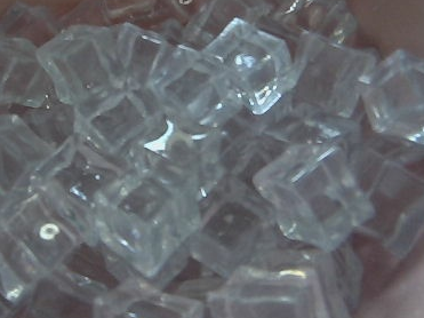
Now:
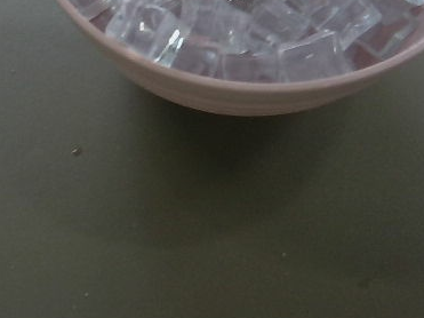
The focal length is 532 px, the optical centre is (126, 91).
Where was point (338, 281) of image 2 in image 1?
out of view
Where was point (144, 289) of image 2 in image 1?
out of view
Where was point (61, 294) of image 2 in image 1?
out of view
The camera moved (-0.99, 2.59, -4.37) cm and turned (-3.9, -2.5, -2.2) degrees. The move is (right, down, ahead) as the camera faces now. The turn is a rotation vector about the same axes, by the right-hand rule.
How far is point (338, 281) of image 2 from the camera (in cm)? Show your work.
Match in image 1: out of view, so can't triangulate
Estimated depth ≈ 22.8 cm
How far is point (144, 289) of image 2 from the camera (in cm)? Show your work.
Match in image 1: out of view, so can't triangulate
Estimated depth ≈ 23.1 cm
